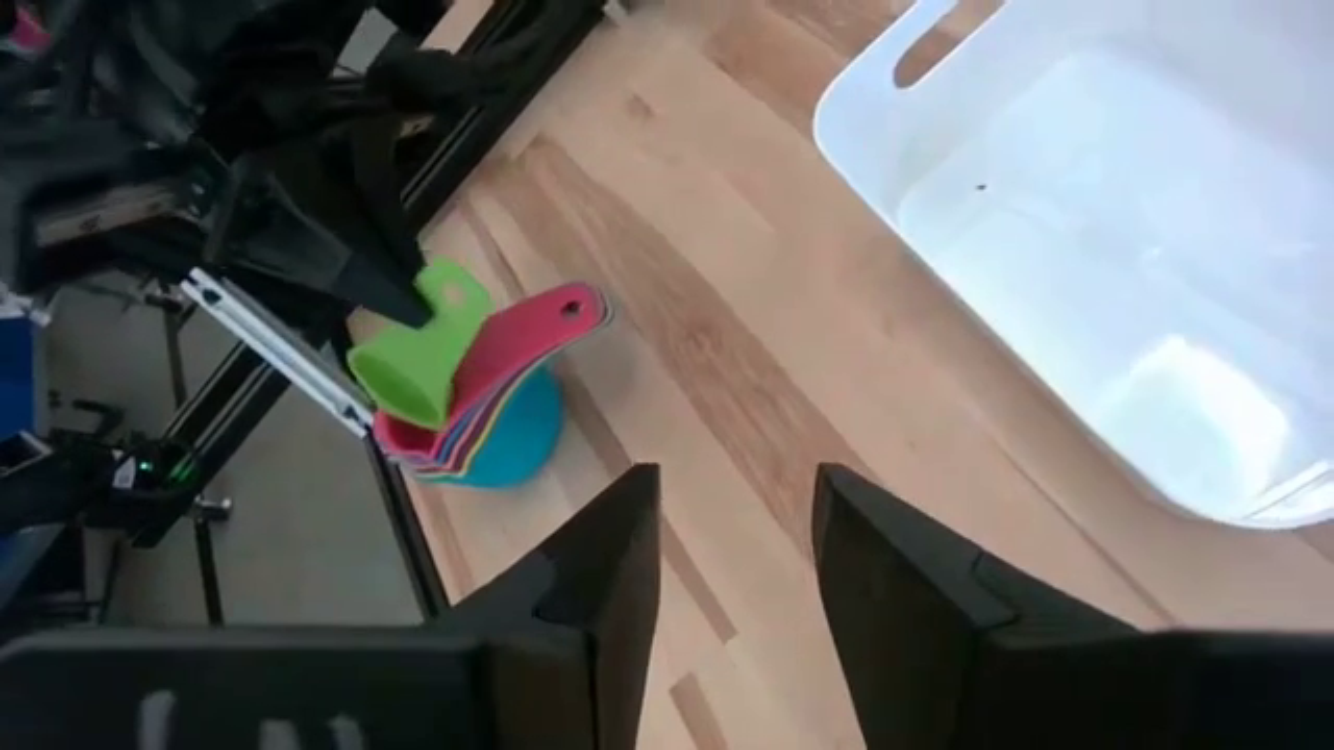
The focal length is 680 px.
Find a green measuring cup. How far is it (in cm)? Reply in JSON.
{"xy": [405, 361], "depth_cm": 27.5}
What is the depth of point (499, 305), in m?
0.441
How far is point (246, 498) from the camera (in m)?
1.989
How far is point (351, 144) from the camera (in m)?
0.254
